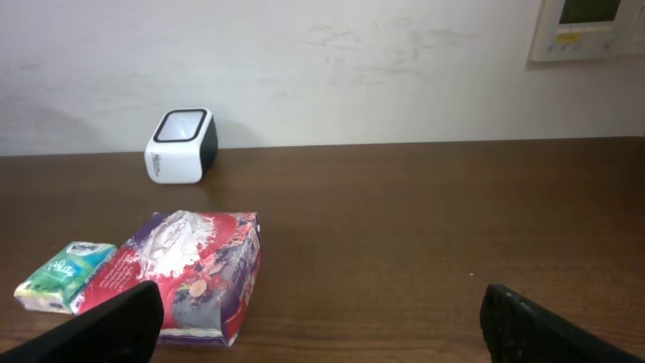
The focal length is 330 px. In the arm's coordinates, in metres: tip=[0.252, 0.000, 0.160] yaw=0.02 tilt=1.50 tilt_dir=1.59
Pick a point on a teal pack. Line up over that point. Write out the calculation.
Teal pack: pixel (45, 292)
Going straight down, the gripper lands: below the picture
Offset right in the picture ≈ -0.261 m
Offset up in the picture ≈ 0.143 m
Picture right, in the arm's axes = (cos(yaw), sin(yaw)) = (cos(0.02), sin(0.02)) = (1.000, 0.020)
Picture up, in the arm's axes = (-sin(yaw), cos(yaw)) = (-0.020, 1.000)
Move = offset right · picture right + offset up · picture up = -0.261 · (1.000, 0.020) + 0.143 · (-0.020, 1.000) = (-0.264, 0.138) m
Target = tip + move = (0.252, 0.000) + (-0.264, 0.138) = (-0.012, 0.138) m
Distance to move = √((-0.264)² + 0.138²) = 0.298 m
Lined up already (within 0.02 m)? 0.298 ≥ 0.02, so no
